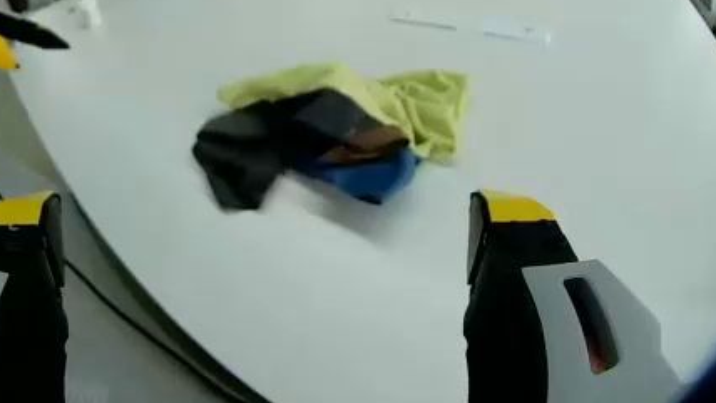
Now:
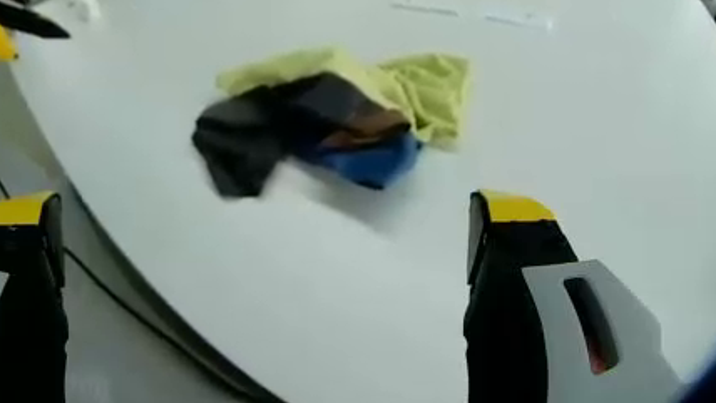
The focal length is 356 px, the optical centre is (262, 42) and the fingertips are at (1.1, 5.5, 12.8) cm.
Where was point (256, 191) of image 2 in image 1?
[256, 204]
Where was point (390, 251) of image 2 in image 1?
[388, 263]
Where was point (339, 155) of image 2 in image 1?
[339, 170]
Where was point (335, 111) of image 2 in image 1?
[335, 126]
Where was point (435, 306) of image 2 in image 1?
[433, 315]
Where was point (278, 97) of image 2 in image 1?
[279, 112]
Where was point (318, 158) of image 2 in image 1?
[318, 172]
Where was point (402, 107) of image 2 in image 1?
[401, 123]
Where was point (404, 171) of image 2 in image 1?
[401, 186]
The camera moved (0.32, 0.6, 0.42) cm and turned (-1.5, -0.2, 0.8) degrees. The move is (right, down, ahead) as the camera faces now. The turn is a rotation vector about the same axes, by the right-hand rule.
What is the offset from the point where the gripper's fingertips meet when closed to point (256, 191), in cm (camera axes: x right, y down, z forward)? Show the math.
Same point in image 1: (256, 204)
Lens distortion: small
Corrected for the turn = (256, 204) rotated by (1.5, 0.2, -0.8) degrees = (259, 193)
Shift in x = 259 - 256 = 3 px, too small to triangulate
Estimated depth ≈ 32.4 cm
Right of the camera ≈ -0.5 cm
Down from the camera ≈ 14.5 cm
From the fingertips = (right, down, depth) - fingertips = (-0.5, 14.5, 32.4) - (1.1, 5.5, 12.8) = (-1.6, 9.0, 19.6) cm
Between the fingers? no
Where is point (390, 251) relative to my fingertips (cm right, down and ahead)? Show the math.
Same point in image 1: (388, 263)
Lens distortion: too large to triangulate
Estimated depth ≈ 23.6 cm
Right of the camera ≈ 10.3 cm
Down from the camera ≈ 16.8 cm
From the fingertips = (right, down, depth) - fingertips = (10.3, 16.8, 23.6) - (1.1, 5.5, 12.8) = (9.2, 11.3, 10.8) cm
Between the fingers? no
